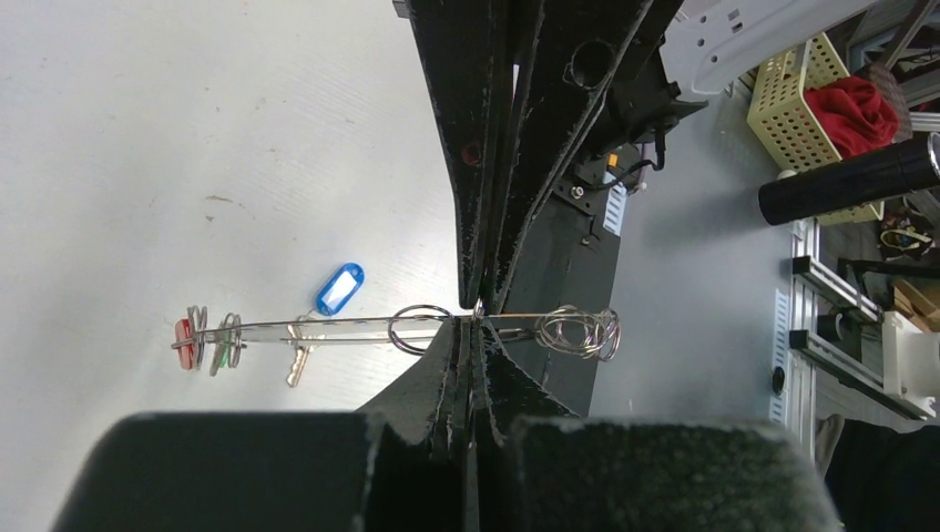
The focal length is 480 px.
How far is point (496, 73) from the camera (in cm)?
10.2
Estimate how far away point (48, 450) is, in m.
0.279
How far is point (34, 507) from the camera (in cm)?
27.1
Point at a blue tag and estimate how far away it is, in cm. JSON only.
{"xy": [347, 279], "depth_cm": 38.4}
